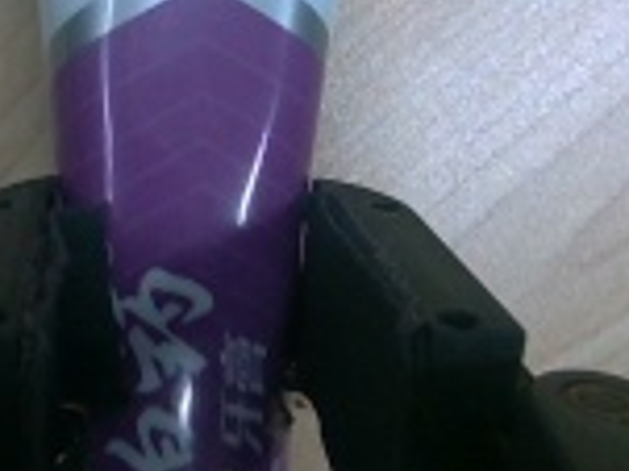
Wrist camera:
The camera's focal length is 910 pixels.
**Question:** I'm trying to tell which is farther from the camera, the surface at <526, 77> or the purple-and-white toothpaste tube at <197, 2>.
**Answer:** the surface at <526, 77>

